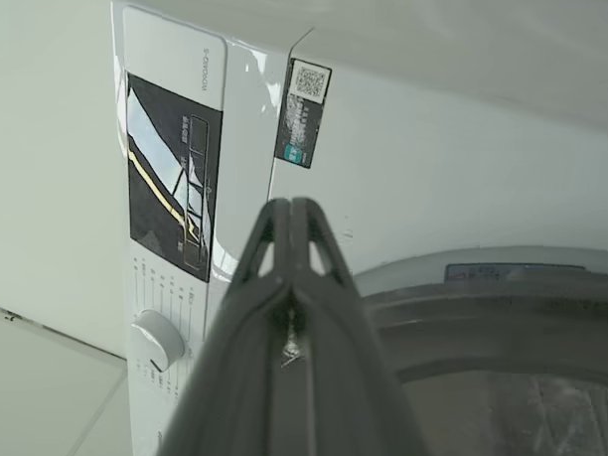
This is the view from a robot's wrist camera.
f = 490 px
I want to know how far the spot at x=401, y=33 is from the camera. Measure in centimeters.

33.6 centimeters

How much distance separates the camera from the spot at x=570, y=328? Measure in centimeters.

28.0 centimeters

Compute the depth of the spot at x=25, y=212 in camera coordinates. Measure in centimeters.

135.2 centimeters

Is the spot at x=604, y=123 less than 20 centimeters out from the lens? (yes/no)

no

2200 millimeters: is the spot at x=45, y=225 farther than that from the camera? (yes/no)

no

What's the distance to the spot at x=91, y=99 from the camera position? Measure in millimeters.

1078 millimeters

